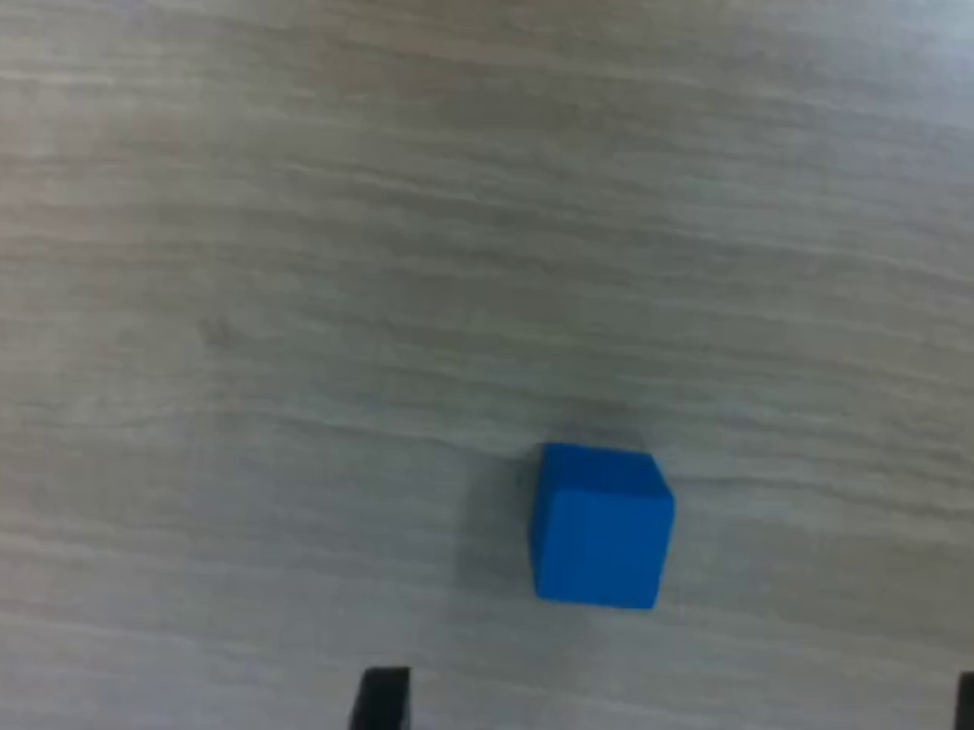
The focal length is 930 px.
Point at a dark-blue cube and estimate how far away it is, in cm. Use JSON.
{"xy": [603, 502], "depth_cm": 18.5}
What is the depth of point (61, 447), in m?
0.209
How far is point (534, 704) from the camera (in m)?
0.231
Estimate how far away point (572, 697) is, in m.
0.230
